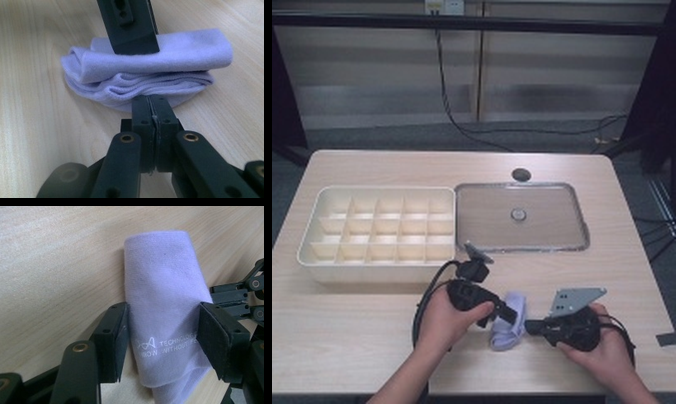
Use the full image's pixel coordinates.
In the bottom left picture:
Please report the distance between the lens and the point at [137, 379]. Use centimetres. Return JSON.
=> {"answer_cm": 11.5}
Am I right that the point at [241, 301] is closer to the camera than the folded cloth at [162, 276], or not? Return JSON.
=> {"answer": false}
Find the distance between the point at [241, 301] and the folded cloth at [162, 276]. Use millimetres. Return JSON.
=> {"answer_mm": 71}
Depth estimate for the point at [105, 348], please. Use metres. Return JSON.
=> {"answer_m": 0.067}
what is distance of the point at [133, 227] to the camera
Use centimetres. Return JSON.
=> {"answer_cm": 11.7}
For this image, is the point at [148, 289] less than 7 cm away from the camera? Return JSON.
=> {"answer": false}
